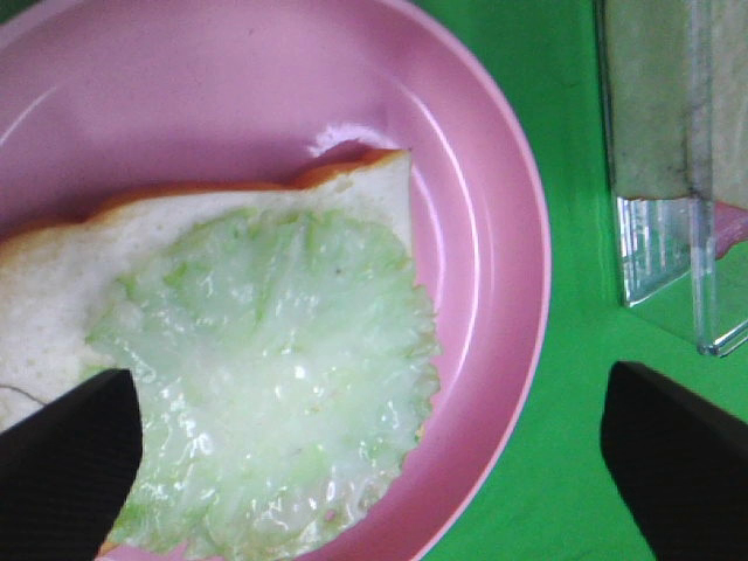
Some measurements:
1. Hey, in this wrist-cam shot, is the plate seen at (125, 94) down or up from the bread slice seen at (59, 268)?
Up
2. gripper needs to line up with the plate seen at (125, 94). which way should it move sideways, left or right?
Left
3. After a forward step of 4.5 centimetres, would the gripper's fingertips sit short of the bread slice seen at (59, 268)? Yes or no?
No
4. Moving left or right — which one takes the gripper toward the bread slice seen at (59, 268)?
Left
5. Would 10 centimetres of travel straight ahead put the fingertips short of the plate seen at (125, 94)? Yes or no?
No
